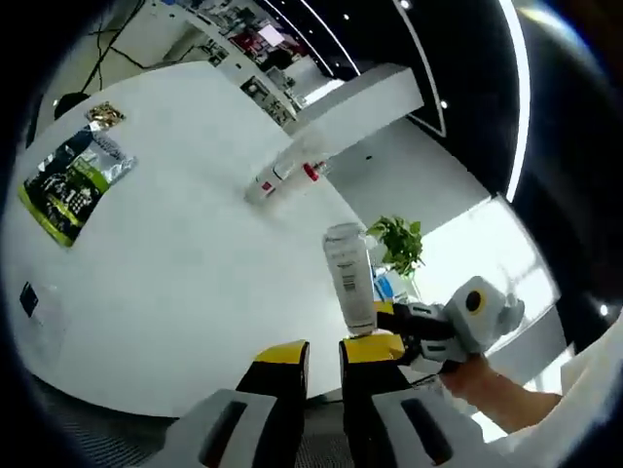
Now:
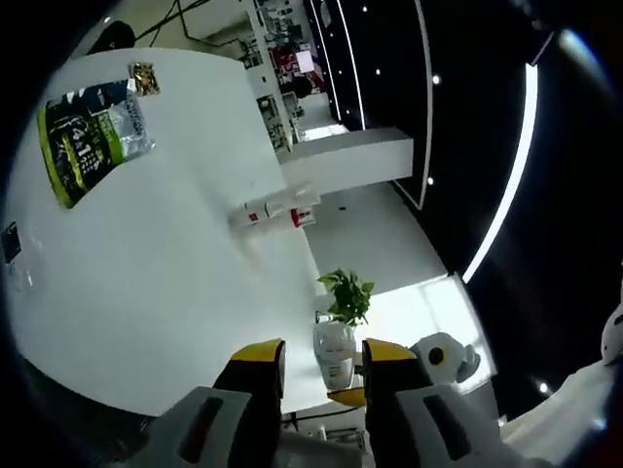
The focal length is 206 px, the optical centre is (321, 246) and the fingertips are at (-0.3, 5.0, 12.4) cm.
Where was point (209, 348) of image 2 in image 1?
[254, 327]
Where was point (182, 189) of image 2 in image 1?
[181, 185]
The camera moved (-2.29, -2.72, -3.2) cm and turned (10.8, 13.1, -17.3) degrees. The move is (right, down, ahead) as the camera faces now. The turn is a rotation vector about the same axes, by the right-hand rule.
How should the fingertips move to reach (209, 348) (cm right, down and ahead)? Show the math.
In image 1: (254, 327)
Lens distortion: too large to triangulate
Depth by eye ≈ 21.9 cm
Right of the camera ≈ -14.7 cm
Down from the camera ≈ 13.5 cm
From the fingertips = (right, down, depth) - fingertips = (-14.7, 13.5, 21.9) - (-0.3, 5.0, 12.4) = (-14.4, 8.5, 9.5) cm
Between the fingers? no
